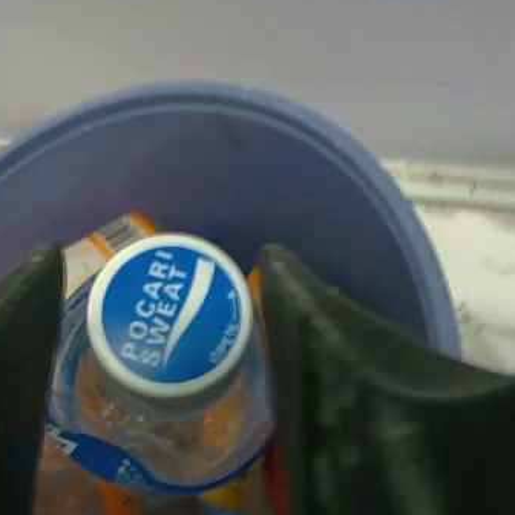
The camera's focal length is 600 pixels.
What distance lies between the Pocari Sweat bottle at column 160, row 402 and the tips of the gripper? Measure in millimetres. Return JSON. -> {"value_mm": 34}
